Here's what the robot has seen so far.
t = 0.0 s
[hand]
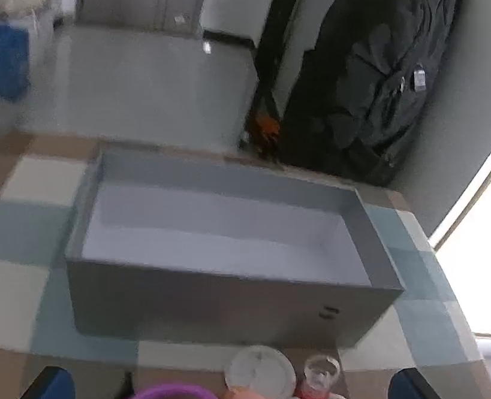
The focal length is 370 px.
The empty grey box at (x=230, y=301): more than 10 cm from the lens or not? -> Yes
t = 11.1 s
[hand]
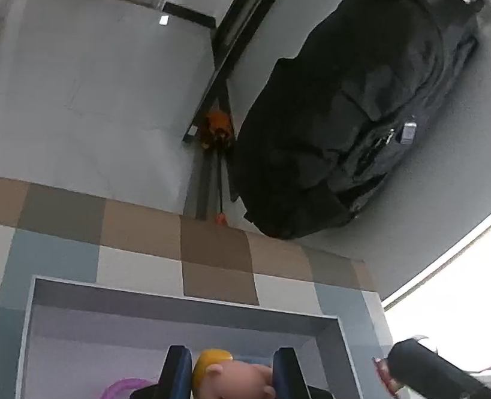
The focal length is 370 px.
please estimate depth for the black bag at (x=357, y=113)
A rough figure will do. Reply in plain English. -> The black bag at (x=357, y=113) has a depth from the camera of 44 cm.
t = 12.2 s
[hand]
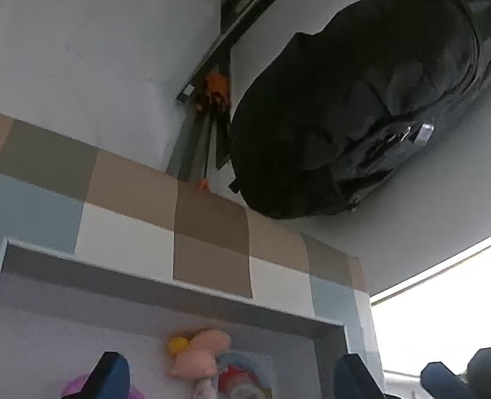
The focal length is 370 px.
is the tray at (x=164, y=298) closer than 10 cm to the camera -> No
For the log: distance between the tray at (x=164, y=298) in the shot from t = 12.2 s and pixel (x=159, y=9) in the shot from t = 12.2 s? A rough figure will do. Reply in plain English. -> The segment joining the tray at (x=164, y=298) in the shot from t = 12.2 s and pixel (x=159, y=9) in the shot from t = 12.2 s has a length of 159 cm.
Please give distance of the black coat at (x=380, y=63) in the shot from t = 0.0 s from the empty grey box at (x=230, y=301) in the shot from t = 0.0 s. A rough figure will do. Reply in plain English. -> The empty grey box at (x=230, y=301) in the shot from t = 0.0 s lies at a distance from the black coat at (x=380, y=63) in the shot from t = 0.0 s of about 43 cm.
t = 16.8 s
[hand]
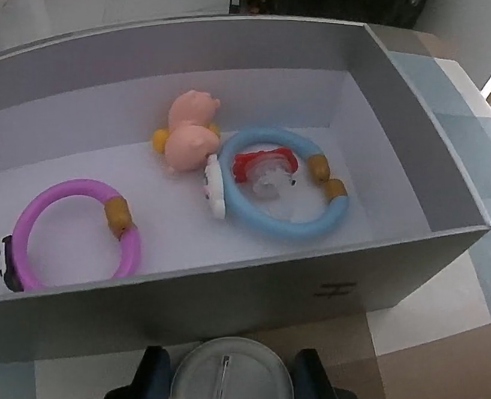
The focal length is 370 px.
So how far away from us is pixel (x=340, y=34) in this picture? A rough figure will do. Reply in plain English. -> Pixel (x=340, y=34) appears at a camera distance of 14 cm.
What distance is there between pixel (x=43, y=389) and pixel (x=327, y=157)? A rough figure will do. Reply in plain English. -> Pixel (x=43, y=389) and pixel (x=327, y=157) sit about 15 cm from each other.
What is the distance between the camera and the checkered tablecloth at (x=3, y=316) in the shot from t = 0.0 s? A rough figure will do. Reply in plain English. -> The range from the camera to the checkered tablecloth at (x=3, y=316) in the shot from t = 0.0 s is 18 cm.
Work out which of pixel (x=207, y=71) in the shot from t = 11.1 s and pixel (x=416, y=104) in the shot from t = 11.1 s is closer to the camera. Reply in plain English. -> Of pixel (x=207, y=71) in the shot from t = 11.1 s and pixel (x=416, y=104) in the shot from t = 11.1 s, the camera is closer to pixel (x=416, y=104) in the shot from t = 11.1 s.
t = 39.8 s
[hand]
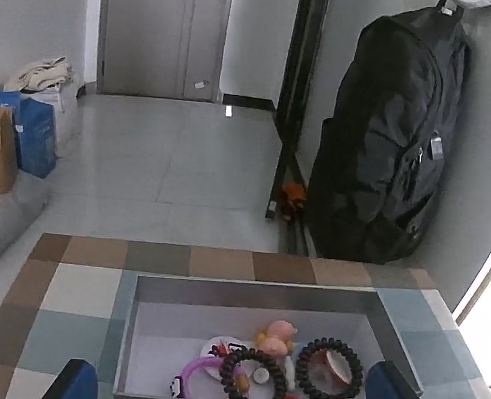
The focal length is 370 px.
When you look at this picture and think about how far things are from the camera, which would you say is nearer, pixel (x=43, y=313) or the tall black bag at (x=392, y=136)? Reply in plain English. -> Of pixel (x=43, y=313) and the tall black bag at (x=392, y=136), the one in front from the camera's view is pixel (x=43, y=313).
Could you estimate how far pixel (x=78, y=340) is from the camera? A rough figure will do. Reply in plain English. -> The depth of pixel (x=78, y=340) is 25 cm.
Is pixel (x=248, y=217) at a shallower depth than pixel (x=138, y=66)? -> Yes
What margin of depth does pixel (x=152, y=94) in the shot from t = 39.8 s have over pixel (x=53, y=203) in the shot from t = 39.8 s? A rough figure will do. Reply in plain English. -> Compared with pixel (x=53, y=203) in the shot from t = 39.8 s, pixel (x=152, y=94) in the shot from t = 39.8 s is farther from the lens by 131 cm.
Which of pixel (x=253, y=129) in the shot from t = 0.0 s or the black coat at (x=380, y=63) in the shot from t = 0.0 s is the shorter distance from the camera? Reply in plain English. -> Looking at pixel (x=253, y=129) in the shot from t = 0.0 s and the black coat at (x=380, y=63) in the shot from t = 0.0 s, the camera sits closer to the black coat at (x=380, y=63) in the shot from t = 0.0 s.
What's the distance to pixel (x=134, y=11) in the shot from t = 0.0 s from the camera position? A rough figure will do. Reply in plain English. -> Pixel (x=134, y=11) in the shot from t = 0.0 s is at a depth of 218 cm.
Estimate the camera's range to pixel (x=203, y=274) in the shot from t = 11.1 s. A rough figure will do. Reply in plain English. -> The photo places pixel (x=203, y=274) in the shot from t = 11.1 s at a depth of 28 cm.
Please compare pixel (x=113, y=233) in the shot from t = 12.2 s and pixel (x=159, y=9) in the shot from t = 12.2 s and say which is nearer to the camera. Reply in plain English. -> Checking pixel (x=113, y=233) in the shot from t = 12.2 s against pixel (x=159, y=9) in the shot from t = 12.2 s, the one with less depth is pixel (x=113, y=233) in the shot from t = 12.2 s.
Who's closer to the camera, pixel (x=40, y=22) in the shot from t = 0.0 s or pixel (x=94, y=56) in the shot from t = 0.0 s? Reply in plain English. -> Of pixel (x=40, y=22) in the shot from t = 0.0 s and pixel (x=94, y=56) in the shot from t = 0.0 s, the lower depth value goes to pixel (x=40, y=22) in the shot from t = 0.0 s.
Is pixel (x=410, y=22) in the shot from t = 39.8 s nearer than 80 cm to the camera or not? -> Yes
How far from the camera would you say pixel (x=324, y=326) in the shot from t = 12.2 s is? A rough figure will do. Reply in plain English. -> The distance from the camera to pixel (x=324, y=326) in the shot from t = 12.2 s is 20 cm.
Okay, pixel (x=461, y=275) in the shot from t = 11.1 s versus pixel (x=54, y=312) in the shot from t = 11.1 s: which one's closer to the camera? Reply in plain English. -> Of pixel (x=461, y=275) in the shot from t = 11.1 s and pixel (x=54, y=312) in the shot from t = 11.1 s, the lower depth value goes to pixel (x=54, y=312) in the shot from t = 11.1 s.
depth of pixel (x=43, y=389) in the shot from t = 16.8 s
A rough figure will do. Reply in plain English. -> The distance between the lens and pixel (x=43, y=389) in the shot from t = 16.8 s is 10 cm.
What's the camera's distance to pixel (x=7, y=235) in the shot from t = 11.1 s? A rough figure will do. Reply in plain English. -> Pixel (x=7, y=235) in the shot from t = 11.1 s sits 21 cm from the camera.
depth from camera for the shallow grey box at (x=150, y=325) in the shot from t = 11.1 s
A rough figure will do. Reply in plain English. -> Relative to the camera, the shallow grey box at (x=150, y=325) in the shot from t = 11.1 s sits at a depth of 19 cm.
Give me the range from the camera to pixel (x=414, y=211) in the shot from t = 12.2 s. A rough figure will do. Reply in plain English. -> Pixel (x=414, y=211) in the shot from t = 12.2 s has a depth from the camera of 46 cm.
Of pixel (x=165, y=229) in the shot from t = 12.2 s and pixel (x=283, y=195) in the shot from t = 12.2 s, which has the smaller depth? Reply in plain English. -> Of pixel (x=165, y=229) in the shot from t = 12.2 s and pixel (x=283, y=195) in the shot from t = 12.2 s, the lower depth value goes to pixel (x=165, y=229) in the shot from t = 12.2 s.
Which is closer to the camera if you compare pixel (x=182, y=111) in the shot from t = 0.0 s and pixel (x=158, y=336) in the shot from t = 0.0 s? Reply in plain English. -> For pixel (x=182, y=111) in the shot from t = 0.0 s versus pixel (x=158, y=336) in the shot from t = 0.0 s, closer to the camera is pixel (x=158, y=336) in the shot from t = 0.0 s.
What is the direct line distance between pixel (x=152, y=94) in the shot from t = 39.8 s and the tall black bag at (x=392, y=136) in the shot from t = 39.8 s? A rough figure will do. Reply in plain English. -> A string stretched from pixel (x=152, y=94) in the shot from t = 39.8 s to the tall black bag at (x=392, y=136) in the shot from t = 39.8 s would measure 224 cm.
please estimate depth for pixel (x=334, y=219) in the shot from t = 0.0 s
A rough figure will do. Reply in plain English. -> Pixel (x=334, y=219) in the shot from t = 0.0 s has a depth from the camera of 28 cm.
